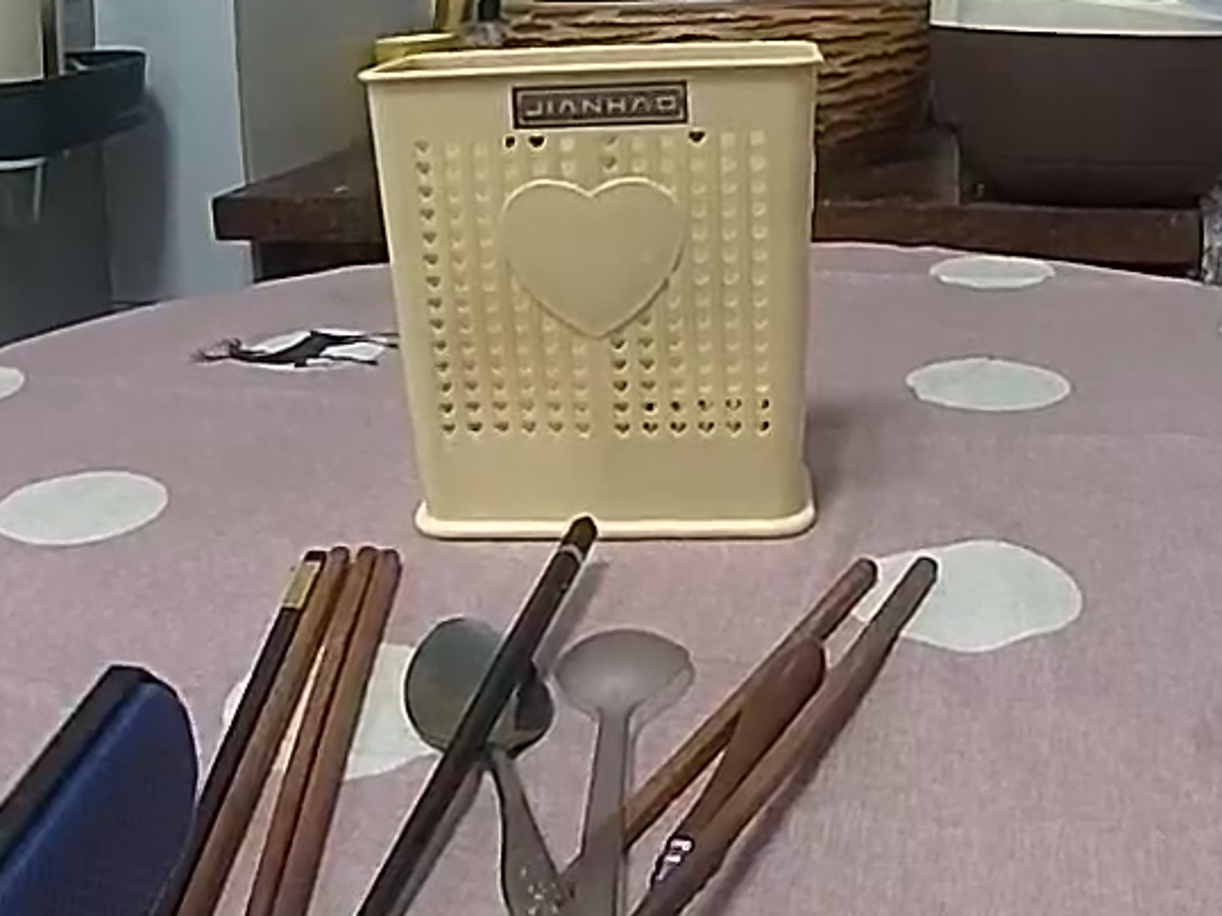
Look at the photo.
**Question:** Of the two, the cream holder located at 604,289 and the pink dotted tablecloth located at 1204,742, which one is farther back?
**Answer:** The cream holder

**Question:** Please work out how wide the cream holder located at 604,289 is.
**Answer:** About 13.2 centimeters

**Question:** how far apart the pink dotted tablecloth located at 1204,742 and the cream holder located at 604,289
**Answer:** About 22.6 centimeters

